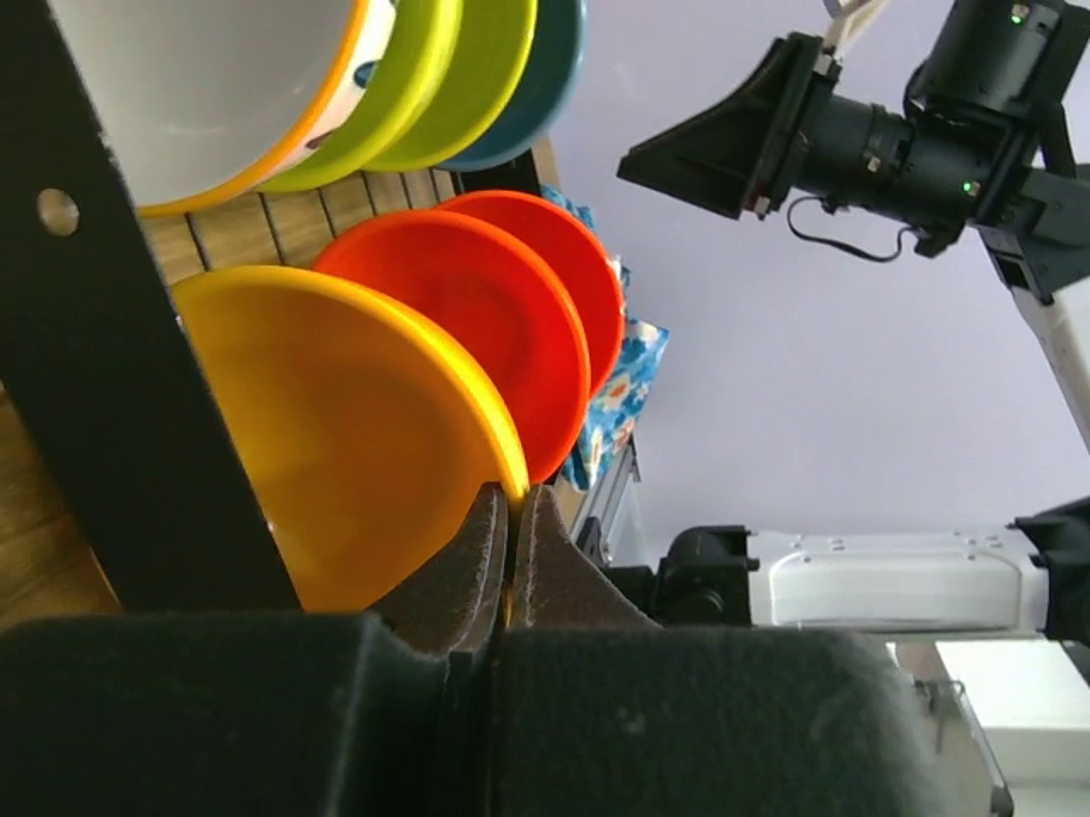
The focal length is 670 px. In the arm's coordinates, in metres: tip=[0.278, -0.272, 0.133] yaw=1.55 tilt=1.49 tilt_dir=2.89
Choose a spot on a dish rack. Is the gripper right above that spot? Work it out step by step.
Dish rack: pixel (123, 475)
Spot straight below the gripper: (261, 531)
Offset right in the image ≈ -0.041 m
Offset up in the image ≈ 0.001 m
Image right, in the arm's axes = (cos(yaw), sin(yaw)) = (cos(1.55), sin(1.55)) = (0.021, 1.000)
Image up, in the arm's axes = (-sin(yaw), cos(yaw)) = (-1.000, 0.021)
Move = offset right * image right + offset up * image up = -0.041 * (0.021, 1.000) + 0.001 * (-1.000, 0.021) = (-0.002, -0.041) m
Target = tip + move = (0.278, -0.272) + (-0.002, -0.041) = (0.276, -0.313) m
Distance to move = sqrt((-0.002)^2 + (-0.041)^2) = 0.041 m
Lined up (within 0.02 m)? 0.041 >= 0.02, so no
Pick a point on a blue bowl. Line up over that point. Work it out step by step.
Blue bowl: pixel (554, 63)
Spot straight below the gripper: (261, 531)
Offset right in the image ≈ 0.049 m
Offset up in the image ≈ 0.213 m
Image right, in the arm's axes = (cos(yaw), sin(yaw)) = (cos(1.55), sin(1.55)) = (0.021, 1.000)
Image up, in the arm's axes = (-sin(yaw), cos(yaw)) = (-1.000, 0.021)
Move = offset right * image right + offset up * image up = 0.049 * (0.021, 1.000) + 0.213 * (-1.000, 0.021) = (-0.212, 0.053) m
Target = tip + move = (0.278, -0.272) + (-0.212, 0.053) = (0.066, -0.219) m
Distance to move = sqrt((-0.212)^2 + 0.053^2) = 0.219 m
Already lined up (within 0.02 m)? 0.219 >= 0.02, so no
